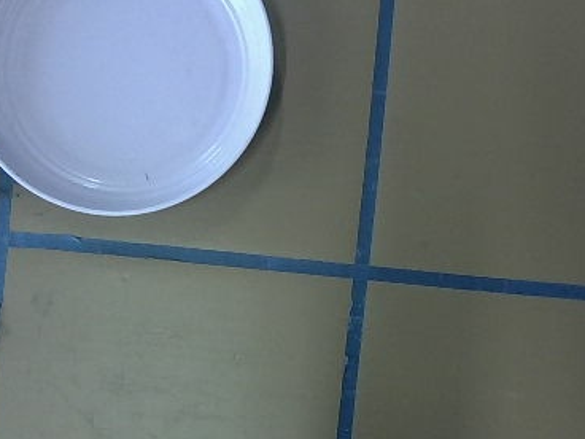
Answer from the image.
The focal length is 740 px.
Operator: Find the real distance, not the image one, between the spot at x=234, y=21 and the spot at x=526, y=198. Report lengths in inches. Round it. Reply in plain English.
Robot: Roughly 9 inches in a straight line.
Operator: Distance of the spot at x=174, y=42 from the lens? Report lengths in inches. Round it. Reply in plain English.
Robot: The spot at x=174, y=42 sits about 19 inches away.
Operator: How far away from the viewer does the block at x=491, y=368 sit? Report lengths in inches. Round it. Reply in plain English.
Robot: I can't find the block in this picture.
